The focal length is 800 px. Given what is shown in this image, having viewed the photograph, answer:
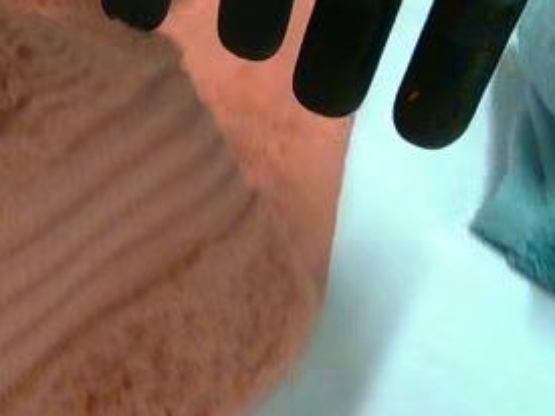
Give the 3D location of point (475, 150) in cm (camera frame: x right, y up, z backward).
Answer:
(6.9, 2.1, -29.8)

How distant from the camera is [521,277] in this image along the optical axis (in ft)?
0.808

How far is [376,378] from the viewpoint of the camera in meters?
0.189

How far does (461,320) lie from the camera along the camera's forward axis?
21.9 centimetres

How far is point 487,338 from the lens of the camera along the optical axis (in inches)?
8.59

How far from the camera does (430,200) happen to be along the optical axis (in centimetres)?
26.0

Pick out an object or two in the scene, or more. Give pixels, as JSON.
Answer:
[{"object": "orange towel", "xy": [43, 332]}]

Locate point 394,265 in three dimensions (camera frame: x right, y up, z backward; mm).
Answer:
(31, -16, -226)

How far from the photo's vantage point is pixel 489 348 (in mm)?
215

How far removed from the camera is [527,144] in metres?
0.281

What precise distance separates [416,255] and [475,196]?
0.161 ft

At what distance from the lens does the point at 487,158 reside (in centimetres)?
29.7
